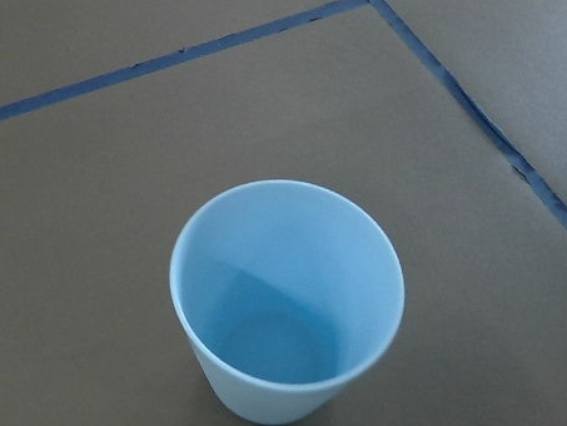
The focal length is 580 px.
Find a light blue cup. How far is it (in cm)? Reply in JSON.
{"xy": [287, 276], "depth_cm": 24.1}
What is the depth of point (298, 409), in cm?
21.9
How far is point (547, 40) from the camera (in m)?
0.386
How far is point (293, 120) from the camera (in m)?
0.336
